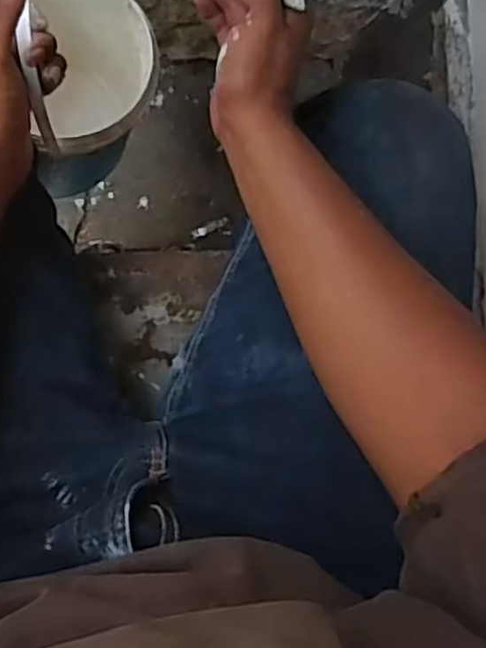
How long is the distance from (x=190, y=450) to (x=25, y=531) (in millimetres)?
118

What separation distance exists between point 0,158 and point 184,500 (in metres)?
0.256

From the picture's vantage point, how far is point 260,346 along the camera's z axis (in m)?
0.498

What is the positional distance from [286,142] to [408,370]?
0.166 metres

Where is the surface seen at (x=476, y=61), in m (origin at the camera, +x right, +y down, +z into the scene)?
(0.243, -0.281, 0.745)

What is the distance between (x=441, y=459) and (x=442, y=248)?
16.8 centimetres

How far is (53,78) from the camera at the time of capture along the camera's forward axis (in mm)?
492

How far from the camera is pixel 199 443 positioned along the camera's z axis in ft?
1.582

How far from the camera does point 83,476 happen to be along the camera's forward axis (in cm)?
46.2

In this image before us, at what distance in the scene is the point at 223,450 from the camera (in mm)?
481

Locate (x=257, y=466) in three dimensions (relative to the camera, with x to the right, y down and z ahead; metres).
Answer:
(0.006, 0.092, 0.482)

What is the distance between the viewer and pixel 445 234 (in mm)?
515

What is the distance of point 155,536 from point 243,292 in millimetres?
181

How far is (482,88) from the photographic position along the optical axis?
0.741 meters

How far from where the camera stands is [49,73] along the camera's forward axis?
0.488 m

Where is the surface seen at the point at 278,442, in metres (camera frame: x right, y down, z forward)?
(0.020, 0.077, 0.484)

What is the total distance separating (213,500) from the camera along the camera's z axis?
1.558 feet
